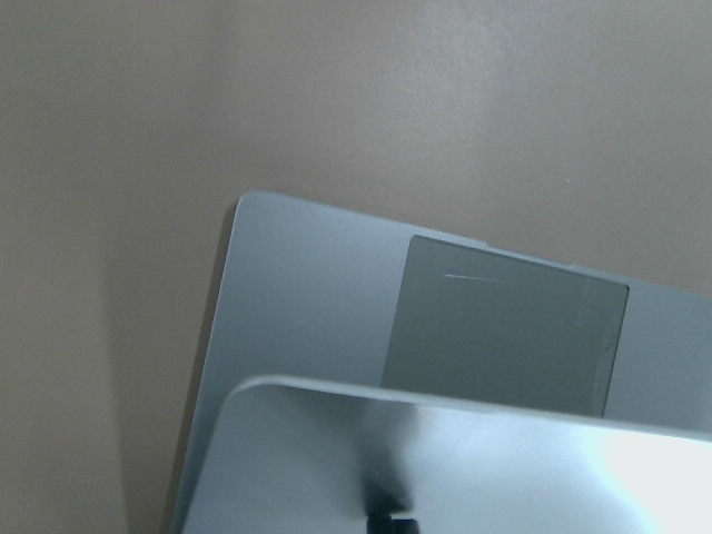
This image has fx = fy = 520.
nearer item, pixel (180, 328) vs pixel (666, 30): pixel (180, 328)
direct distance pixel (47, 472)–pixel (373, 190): 7.7 inches
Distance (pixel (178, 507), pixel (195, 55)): 8.1 inches
